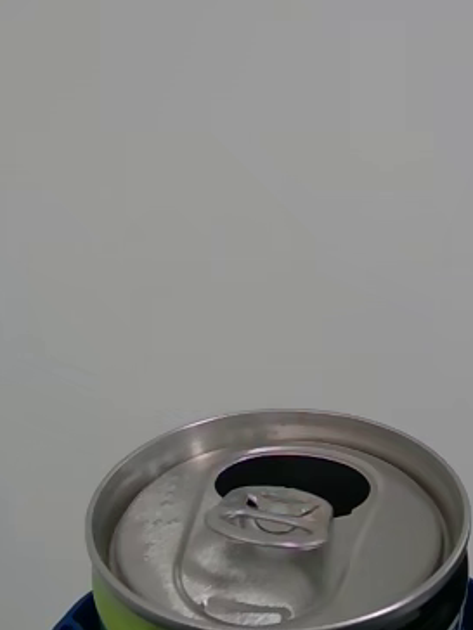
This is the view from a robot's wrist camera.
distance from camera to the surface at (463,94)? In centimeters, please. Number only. 42.2
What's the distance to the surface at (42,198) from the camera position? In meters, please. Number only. 0.273
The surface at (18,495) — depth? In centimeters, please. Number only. 28.7
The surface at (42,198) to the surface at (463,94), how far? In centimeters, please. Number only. 27.9
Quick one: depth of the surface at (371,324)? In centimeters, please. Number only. 40.0
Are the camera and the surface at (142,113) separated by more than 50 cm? no
